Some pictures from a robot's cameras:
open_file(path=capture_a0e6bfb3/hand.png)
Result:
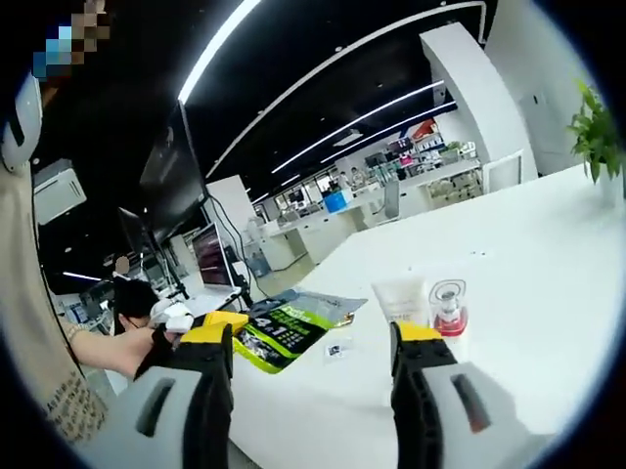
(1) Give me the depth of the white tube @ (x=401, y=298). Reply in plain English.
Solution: The depth of the white tube @ (x=401, y=298) is 19 centimetres.
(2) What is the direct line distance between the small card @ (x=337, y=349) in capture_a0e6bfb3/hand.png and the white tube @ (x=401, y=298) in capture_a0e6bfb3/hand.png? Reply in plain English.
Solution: The small card @ (x=337, y=349) in capture_a0e6bfb3/hand.png and the white tube @ (x=401, y=298) in capture_a0e6bfb3/hand.png are 26 centimetres apart.
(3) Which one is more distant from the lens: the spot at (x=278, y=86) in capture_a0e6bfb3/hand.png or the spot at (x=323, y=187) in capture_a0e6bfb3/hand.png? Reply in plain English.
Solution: Measured from the camera, the farther of the spot at (x=278, y=86) in capture_a0e6bfb3/hand.png and the spot at (x=323, y=187) in capture_a0e6bfb3/hand.png is the spot at (x=323, y=187) in capture_a0e6bfb3/hand.png.
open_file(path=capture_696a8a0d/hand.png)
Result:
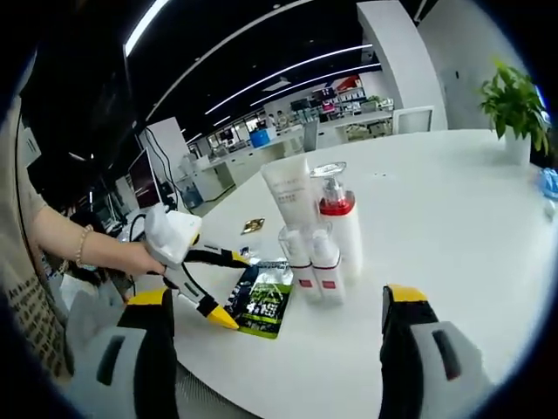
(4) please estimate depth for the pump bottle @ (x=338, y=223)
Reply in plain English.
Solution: Seen from the camera, the pump bottle @ (x=338, y=223) lies at a depth of 19 centimetres.
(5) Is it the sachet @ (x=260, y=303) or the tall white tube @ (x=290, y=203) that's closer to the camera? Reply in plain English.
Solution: Between the sachet @ (x=260, y=303) and the tall white tube @ (x=290, y=203), the one more in the foreground is the tall white tube.
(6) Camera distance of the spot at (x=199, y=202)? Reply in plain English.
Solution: Looking through the camera, the spot at (x=199, y=202) is about 395 centimetres away.
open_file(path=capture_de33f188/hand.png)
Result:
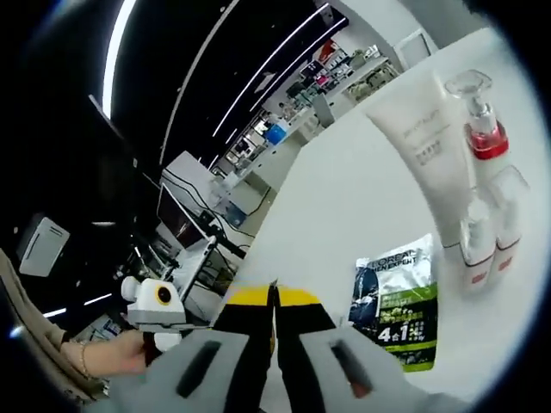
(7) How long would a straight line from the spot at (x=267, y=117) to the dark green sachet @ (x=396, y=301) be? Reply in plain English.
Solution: The distance of the spot at (x=267, y=117) from the dark green sachet @ (x=396, y=301) is about 605 centimetres.
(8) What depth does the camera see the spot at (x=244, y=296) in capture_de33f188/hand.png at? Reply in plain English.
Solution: The spot at (x=244, y=296) in capture_de33f188/hand.png is at a depth of 9 centimetres.
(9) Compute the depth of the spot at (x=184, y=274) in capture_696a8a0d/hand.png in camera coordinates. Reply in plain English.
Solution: Seen from the camera, the spot at (x=184, y=274) in capture_696a8a0d/hand.png lies at a depth of 23 centimetres.
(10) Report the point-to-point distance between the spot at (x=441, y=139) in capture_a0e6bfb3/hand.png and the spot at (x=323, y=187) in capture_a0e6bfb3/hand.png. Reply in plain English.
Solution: Between the spot at (x=441, y=139) in capture_a0e6bfb3/hand.png and the spot at (x=323, y=187) in capture_a0e6bfb3/hand.png, the distance is 358 centimetres.
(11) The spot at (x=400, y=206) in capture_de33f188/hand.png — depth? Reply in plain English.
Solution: The distance between the lens and the spot at (x=400, y=206) in capture_de33f188/hand.png is 24 centimetres.
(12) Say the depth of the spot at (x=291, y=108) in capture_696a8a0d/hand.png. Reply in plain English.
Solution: The spot at (x=291, y=108) in capture_696a8a0d/hand.png sits 496 centimetres from the camera.
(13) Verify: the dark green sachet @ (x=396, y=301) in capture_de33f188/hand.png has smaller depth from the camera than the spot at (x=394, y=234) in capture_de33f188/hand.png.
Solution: yes
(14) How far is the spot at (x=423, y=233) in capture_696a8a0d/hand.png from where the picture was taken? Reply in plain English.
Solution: The estimated depth of the spot at (x=423, y=233) in capture_696a8a0d/hand.png from the camera is 24 centimetres.
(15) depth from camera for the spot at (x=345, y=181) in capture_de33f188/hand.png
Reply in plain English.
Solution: Measured from the camera, the spot at (x=345, y=181) in capture_de33f188/hand.png is 43 centimetres away.
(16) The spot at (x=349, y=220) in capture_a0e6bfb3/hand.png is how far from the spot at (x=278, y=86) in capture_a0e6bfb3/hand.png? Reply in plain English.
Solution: Between the spot at (x=278, y=86) in capture_a0e6bfb3/hand.png and the spot at (x=349, y=220) in capture_a0e6bfb3/hand.png, the distance is 221 centimetres.
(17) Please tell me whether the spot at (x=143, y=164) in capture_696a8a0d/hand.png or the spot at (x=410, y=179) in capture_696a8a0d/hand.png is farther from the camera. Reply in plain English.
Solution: From the camera's viewpoint, the farther of the spot at (x=143, y=164) in capture_696a8a0d/hand.png and the spot at (x=410, y=179) in capture_696a8a0d/hand.png is the spot at (x=143, y=164) in capture_696a8a0d/hand.png.
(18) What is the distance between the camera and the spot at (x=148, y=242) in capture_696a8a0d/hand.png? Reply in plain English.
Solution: From the lens, the spot at (x=148, y=242) in capture_696a8a0d/hand.png is about 20 centimetres away.
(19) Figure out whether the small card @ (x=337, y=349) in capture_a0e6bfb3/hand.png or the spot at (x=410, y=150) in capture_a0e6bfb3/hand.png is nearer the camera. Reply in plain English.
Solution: Measured from the camera, the closer of the spot at (x=410, y=150) in capture_a0e6bfb3/hand.png and the small card @ (x=337, y=349) in capture_a0e6bfb3/hand.png is the small card @ (x=337, y=349) in capture_a0e6bfb3/hand.png.
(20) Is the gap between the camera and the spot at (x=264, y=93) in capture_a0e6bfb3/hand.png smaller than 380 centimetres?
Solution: yes
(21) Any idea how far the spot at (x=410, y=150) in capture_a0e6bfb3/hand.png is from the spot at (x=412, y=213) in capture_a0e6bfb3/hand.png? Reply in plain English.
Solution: The direct distance between the spot at (x=410, y=150) in capture_a0e6bfb3/hand.png and the spot at (x=412, y=213) in capture_a0e6bfb3/hand.png works out to 312 centimetres.
